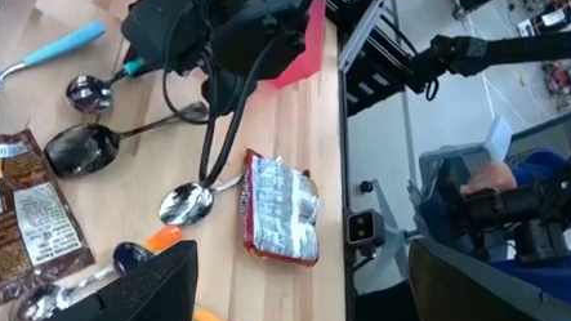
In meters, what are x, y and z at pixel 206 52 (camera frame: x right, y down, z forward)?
(-0.069, -0.094, 0.366)

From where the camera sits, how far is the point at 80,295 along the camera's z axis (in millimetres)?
330

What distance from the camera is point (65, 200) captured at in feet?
1.132

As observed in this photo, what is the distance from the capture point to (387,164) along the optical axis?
2530mm

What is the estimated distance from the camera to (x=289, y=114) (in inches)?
24.40

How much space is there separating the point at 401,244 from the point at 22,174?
6.189 ft

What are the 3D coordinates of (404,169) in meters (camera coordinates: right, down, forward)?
(0.742, 0.060, 2.655)

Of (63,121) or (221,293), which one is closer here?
(63,121)

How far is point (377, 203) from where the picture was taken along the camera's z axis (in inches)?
84.77

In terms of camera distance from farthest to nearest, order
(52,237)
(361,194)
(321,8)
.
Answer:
1. (361,194)
2. (321,8)
3. (52,237)

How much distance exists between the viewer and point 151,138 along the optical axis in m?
0.436

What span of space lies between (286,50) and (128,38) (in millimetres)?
131

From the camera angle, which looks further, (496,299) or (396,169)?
(396,169)

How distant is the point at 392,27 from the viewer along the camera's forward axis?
0.968 m

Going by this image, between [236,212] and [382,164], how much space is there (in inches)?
82.97

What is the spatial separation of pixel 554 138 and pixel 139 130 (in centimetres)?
163.1

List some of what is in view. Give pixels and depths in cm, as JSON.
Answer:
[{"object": "brown sachet", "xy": [26, 210], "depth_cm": 31.2}, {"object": "ramen packet", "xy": [280, 205], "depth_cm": 49.0}]

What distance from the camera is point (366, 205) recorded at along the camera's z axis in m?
2.131
